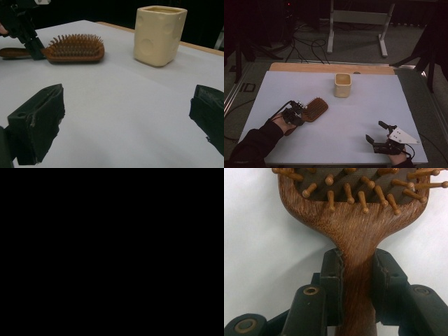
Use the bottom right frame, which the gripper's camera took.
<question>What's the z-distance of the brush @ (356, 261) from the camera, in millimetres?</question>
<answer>The depth is 86mm.</answer>
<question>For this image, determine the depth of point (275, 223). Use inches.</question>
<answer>4.5in from the camera.</answer>
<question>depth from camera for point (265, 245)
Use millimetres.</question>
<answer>The depth is 113mm.</answer>
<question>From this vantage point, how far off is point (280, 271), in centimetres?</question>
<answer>11.3cm, roughly.</answer>
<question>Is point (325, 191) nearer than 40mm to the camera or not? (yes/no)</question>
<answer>no</answer>
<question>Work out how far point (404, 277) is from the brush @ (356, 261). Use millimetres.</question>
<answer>Just about 25mm.</answer>
